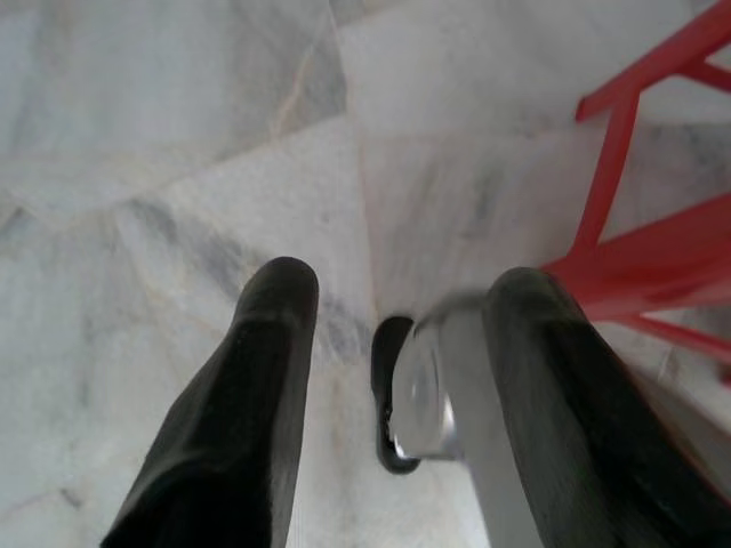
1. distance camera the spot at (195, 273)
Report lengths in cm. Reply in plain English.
Roughly 63.6 cm.
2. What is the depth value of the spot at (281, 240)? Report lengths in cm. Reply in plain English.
Roughly 63.9 cm.
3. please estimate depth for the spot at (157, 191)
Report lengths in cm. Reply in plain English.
64.9 cm from the camera.
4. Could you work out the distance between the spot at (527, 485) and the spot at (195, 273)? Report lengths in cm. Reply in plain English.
Just about 61.6 cm.
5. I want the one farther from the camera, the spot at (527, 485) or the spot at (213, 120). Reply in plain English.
The spot at (213, 120) is the farther one.
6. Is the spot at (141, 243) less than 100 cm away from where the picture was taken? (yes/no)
yes
